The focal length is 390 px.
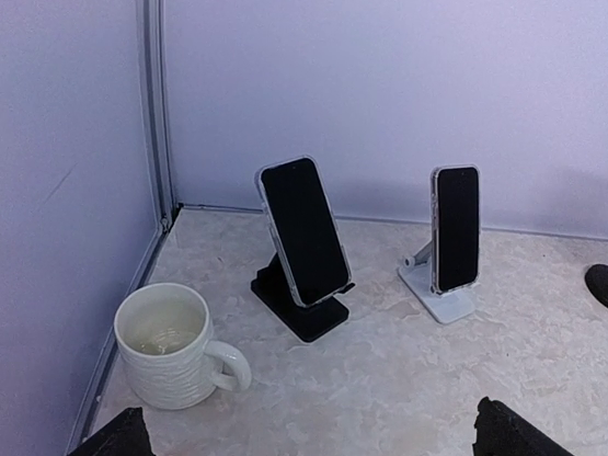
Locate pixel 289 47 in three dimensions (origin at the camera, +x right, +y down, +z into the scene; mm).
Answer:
(-20, -250, 499)

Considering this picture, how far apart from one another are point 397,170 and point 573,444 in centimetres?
47.0

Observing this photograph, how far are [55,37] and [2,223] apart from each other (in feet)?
0.563

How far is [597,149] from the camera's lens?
1.841 ft

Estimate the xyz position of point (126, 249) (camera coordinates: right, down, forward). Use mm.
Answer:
(-239, 28, 484)

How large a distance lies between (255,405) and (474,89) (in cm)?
52.0

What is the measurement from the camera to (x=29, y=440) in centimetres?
24.6

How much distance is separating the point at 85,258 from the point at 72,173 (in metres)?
0.095

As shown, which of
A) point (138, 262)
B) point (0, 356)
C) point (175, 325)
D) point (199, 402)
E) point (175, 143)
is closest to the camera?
point (0, 356)

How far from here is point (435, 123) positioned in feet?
1.830

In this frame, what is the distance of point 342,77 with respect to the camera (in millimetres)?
523

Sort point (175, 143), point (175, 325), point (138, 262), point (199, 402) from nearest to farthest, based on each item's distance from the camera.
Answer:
point (199, 402) < point (175, 325) < point (138, 262) < point (175, 143)

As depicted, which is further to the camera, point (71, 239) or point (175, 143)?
point (175, 143)

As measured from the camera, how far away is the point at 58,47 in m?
0.280

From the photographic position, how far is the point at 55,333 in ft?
1.026

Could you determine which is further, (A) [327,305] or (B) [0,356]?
(A) [327,305]

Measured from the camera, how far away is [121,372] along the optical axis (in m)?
0.359

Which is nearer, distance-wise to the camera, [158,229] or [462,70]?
[462,70]

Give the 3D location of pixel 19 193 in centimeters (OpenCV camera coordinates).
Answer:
(-23.3, -3.0, 25.7)

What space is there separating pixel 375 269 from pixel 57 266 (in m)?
0.396

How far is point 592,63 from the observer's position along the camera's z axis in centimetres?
47.3

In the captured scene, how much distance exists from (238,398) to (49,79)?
0.351 metres

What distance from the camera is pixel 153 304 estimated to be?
0.359 metres
